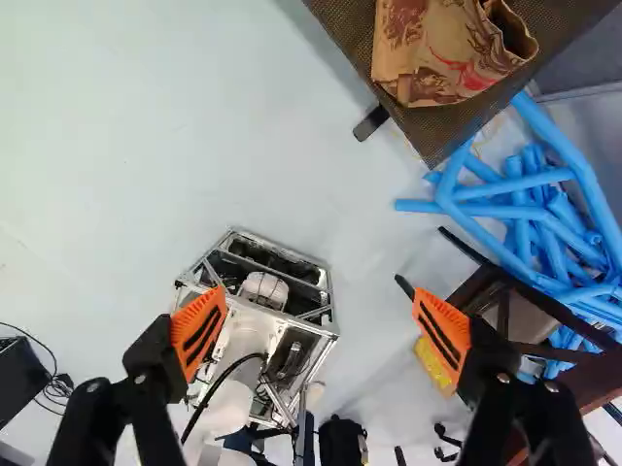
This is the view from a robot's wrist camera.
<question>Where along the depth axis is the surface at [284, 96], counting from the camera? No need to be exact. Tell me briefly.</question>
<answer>The surface at [284, 96] is at a depth of 1.0 m.</answer>
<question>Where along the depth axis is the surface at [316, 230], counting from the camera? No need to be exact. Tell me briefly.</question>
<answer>The surface at [316, 230] is at a depth of 1.2 m.</answer>
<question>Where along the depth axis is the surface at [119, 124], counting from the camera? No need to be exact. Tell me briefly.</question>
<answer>The surface at [119, 124] is at a depth of 1.0 m.</answer>
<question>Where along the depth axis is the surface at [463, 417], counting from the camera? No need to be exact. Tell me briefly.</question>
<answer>The surface at [463, 417] is at a depth of 1.9 m.</answer>
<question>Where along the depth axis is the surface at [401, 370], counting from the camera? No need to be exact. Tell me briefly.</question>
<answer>The surface at [401, 370] is at a depth of 1.7 m.</answer>
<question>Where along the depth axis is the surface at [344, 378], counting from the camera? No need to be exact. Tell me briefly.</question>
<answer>The surface at [344, 378] is at a depth of 1.7 m.</answer>
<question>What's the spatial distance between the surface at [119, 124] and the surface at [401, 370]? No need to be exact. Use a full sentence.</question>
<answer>In the real scene, the surface at [119, 124] and the surface at [401, 370] are separated by 2.2 m, point to point.</answer>
